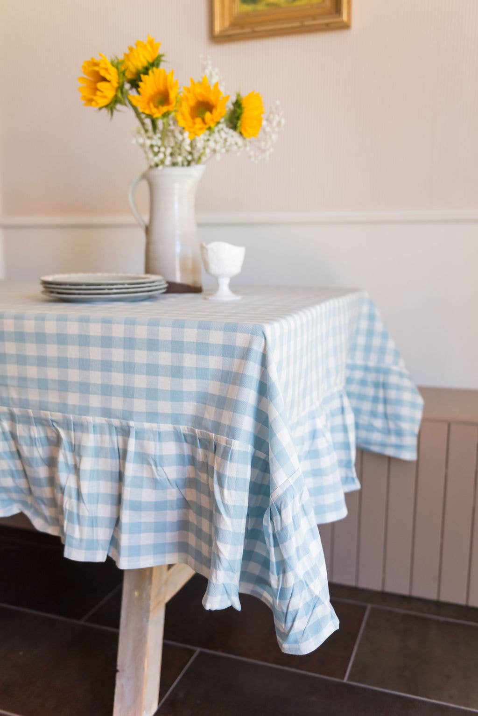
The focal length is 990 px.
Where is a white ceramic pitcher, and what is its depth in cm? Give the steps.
Position in the image: (171, 225)
Endpoints: (165, 167), (178, 291)
Apparent span = sqrt((178 - 165)^2 + (291 - 167)^2) = 125 px
Physical span: about 27.6 cm
Depth = focal length * physical span / apparent span = 990 * 27.6 / 125 = 218.6 cm
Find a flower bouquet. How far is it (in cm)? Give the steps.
Position in the image: (177, 143)
Endpoints: (151, 37), (199, 288)
Apparent span = sqrt((199 - 151)^2 + (288 - 37)^2) = 256 px
Physical span: about 54.5 cm
Depth = focal length * physical span / apparent span = 990 * 54.5 / 256 = 210.8 cm
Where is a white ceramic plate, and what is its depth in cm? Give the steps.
Position in the image: (103, 286)
Endpoints: (41, 286), (166, 285)
Apparent span = sqrt((166 - 41)^2 + (286 - 285)^2) = 125 px
Physical span: about 23.9 cm
Depth = focal length * physical span / apparent span = 990 * 23.9 / 125 = 189.3 cm
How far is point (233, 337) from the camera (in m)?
1.67
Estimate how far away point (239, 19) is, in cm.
255.1
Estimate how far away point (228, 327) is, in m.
1.68
